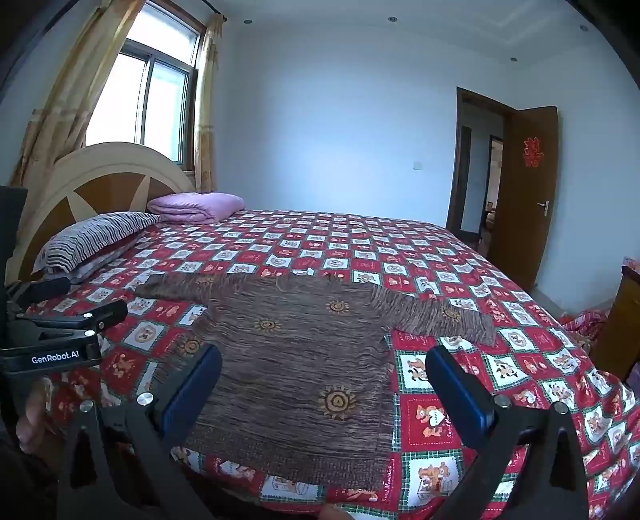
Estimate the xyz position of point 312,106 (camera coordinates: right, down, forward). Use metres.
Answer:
(-0.100, -1.714, 2.080)

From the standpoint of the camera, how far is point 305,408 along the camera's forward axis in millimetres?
307

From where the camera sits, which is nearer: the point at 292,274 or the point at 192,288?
the point at 192,288

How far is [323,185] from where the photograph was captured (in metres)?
2.41

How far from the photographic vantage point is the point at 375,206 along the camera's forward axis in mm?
2459

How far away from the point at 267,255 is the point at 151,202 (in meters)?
1.02

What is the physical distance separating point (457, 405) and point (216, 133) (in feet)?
9.56

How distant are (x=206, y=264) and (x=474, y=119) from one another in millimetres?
4779

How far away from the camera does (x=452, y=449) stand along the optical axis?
0.24 metres

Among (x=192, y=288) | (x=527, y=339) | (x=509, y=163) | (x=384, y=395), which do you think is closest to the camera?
(x=384, y=395)

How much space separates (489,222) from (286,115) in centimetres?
390.6

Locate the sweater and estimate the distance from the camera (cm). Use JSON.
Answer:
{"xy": [296, 360], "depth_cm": 38.6}

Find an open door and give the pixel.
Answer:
(527, 192)

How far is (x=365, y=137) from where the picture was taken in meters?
2.19

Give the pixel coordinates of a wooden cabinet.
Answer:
[617,320]

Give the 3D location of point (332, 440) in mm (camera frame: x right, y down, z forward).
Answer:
(13, 216, 266)

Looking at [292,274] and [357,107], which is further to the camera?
[357,107]

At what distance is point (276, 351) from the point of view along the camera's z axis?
403mm

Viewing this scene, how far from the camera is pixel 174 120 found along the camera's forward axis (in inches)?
59.76

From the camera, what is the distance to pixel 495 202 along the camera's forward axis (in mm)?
3716
